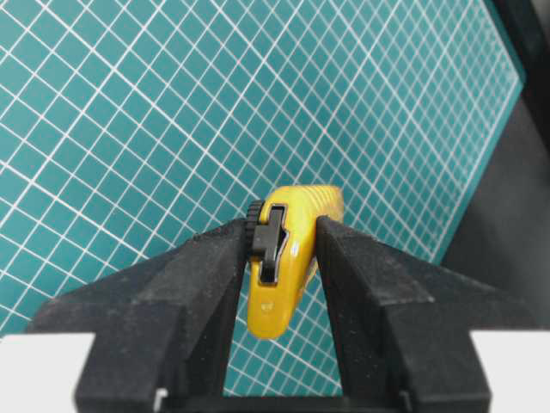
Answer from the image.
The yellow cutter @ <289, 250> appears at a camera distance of 5 in.
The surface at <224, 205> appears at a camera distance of 9 in.
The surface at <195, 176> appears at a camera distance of 9 in.
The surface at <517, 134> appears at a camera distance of 16 in.
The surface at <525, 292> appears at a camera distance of 18 in.
